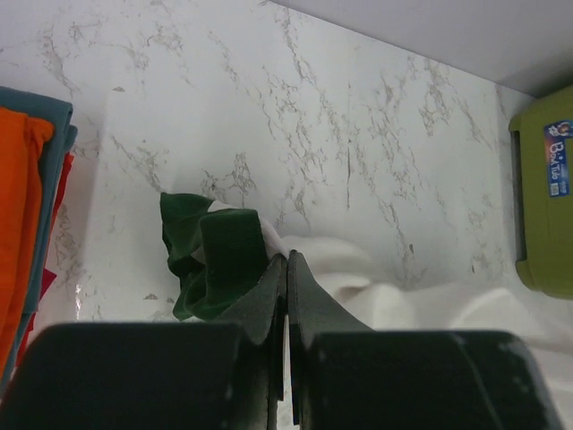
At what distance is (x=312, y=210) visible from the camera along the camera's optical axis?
0.46 meters

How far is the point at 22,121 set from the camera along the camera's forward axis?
23.2cm

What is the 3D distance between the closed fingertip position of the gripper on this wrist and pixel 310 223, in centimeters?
30.6

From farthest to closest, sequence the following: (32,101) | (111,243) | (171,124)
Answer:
(171,124), (111,243), (32,101)

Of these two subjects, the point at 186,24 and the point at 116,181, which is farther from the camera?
the point at 186,24

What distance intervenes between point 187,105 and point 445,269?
1.424 feet

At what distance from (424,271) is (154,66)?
1.487ft

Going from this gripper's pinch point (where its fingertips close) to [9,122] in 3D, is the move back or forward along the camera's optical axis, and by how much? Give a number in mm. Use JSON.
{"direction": "forward", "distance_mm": 79}

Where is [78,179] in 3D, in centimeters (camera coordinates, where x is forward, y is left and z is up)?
(35.6, 21.8, 3.8)

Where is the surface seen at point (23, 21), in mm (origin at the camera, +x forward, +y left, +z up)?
(354, 272, 199)

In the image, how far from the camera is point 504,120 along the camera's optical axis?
0.64m

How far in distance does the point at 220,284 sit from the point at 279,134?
31.7cm

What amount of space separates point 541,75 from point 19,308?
792mm

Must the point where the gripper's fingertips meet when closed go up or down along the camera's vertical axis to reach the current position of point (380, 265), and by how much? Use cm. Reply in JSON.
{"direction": "down", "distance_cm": 5.0}

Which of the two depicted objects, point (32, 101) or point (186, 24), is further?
point (186, 24)

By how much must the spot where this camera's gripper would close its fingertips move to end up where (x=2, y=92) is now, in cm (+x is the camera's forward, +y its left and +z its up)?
(11.2, 21.6, 11.2)

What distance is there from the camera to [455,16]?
1.588 feet

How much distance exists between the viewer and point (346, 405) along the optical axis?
0.03 meters

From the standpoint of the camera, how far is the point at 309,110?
0.47m

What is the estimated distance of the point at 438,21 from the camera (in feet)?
1.63

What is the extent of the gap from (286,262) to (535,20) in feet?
1.87

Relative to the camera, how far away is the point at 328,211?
467 mm

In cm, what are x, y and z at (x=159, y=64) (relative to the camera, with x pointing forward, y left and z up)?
(40.3, 15.2, 17.6)

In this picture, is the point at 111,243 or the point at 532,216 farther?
the point at 532,216

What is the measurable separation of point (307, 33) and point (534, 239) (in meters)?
0.48

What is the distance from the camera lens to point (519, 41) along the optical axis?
20.76 inches

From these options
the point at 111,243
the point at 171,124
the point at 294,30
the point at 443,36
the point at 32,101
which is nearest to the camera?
the point at 32,101
